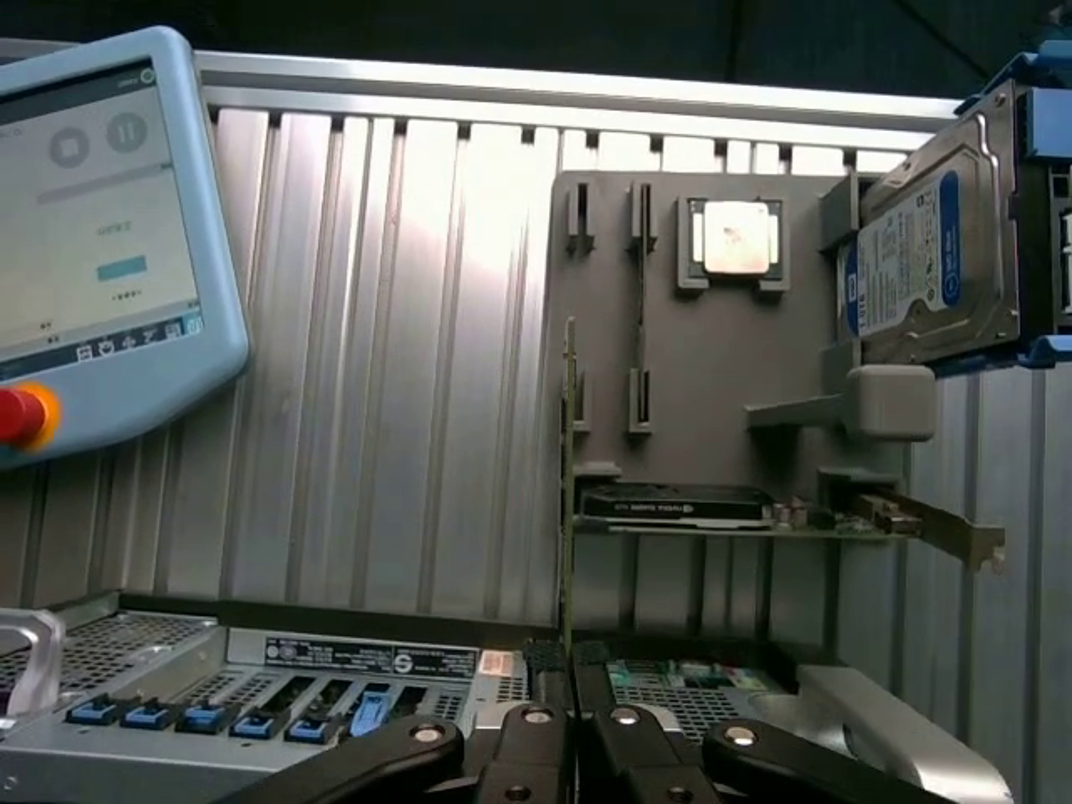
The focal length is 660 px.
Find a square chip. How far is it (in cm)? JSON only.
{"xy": [734, 242], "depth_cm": 38.0}
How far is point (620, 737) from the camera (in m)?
0.101
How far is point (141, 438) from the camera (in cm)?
39.5
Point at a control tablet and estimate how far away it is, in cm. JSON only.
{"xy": [103, 218], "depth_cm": 37.0}
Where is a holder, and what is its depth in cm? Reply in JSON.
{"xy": [721, 379], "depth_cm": 38.7}
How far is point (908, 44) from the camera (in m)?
1.313
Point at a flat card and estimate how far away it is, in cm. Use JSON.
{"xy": [670, 503], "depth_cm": 31.1}
